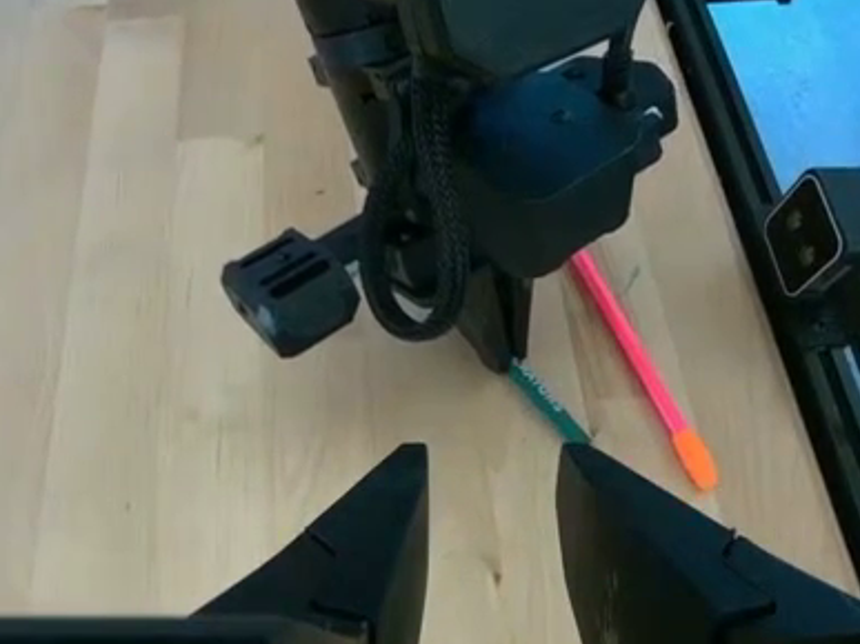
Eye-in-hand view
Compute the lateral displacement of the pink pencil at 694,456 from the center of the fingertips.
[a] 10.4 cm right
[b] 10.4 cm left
a
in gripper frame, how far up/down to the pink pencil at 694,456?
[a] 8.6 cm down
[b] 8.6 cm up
a
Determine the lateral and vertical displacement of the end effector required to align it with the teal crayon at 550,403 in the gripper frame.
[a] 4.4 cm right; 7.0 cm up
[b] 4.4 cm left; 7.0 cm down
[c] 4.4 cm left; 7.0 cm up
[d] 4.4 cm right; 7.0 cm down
d
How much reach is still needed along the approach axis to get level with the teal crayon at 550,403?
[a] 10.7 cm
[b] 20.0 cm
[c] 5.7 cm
b
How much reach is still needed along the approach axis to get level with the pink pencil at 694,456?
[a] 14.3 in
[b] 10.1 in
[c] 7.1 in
c
